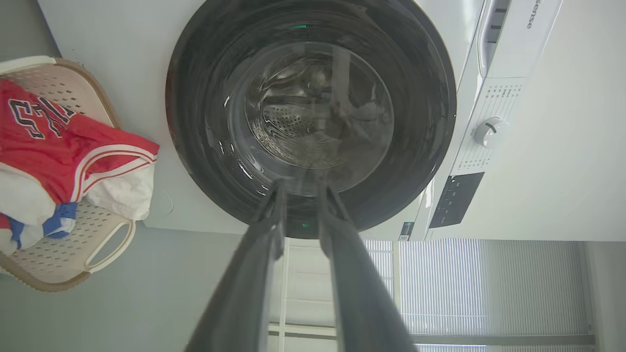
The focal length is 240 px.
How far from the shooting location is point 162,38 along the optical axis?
389mm

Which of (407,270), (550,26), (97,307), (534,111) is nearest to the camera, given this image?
(550,26)

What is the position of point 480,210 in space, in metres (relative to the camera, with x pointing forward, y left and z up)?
(0.566, -0.407, -0.100)

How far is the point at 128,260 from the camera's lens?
24.72 inches

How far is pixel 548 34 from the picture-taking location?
1.156 ft

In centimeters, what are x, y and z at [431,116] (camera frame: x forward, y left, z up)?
(38.7, -19.6, 8.6)

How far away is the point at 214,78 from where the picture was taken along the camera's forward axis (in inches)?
15.42

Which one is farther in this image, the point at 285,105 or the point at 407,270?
the point at 407,270

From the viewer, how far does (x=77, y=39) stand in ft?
1.30

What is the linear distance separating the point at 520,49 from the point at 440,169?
0.777 feet

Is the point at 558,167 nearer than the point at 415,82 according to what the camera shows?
No

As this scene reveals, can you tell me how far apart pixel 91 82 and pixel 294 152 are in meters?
0.36

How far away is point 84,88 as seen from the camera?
1.199ft

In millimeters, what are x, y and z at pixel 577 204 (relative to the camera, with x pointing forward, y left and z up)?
(557, -658, -87)

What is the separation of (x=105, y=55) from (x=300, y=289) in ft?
6.77

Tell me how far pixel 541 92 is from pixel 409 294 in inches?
68.38

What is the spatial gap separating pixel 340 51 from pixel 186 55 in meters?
0.24

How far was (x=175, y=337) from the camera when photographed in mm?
817

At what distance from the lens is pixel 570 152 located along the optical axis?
47.8 cm

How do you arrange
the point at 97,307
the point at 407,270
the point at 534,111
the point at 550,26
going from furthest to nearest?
1. the point at 407,270
2. the point at 97,307
3. the point at 534,111
4. the point at 550,26

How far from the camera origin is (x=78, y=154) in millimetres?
407

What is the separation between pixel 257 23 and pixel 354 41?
0.15m

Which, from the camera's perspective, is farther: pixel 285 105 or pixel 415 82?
pixel 285 105
